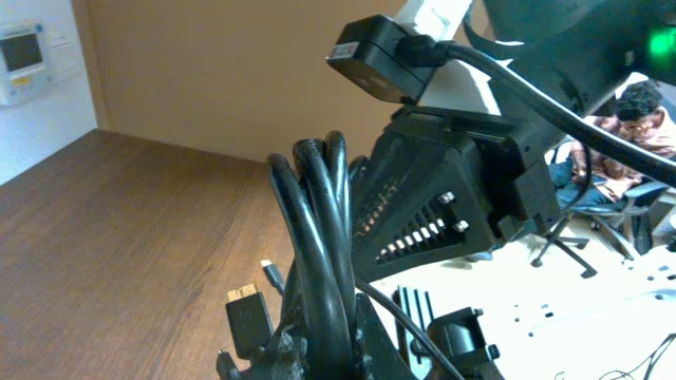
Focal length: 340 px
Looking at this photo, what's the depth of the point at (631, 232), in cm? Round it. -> 229 cm.
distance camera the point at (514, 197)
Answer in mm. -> About 164 mm from the camera.
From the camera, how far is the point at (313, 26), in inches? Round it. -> It's 28 in away.
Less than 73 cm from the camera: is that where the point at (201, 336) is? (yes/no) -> Yes.
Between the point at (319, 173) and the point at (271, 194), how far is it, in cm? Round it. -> Best guess: 70 cm.
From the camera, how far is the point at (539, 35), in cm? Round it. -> Depth: 19 cm.
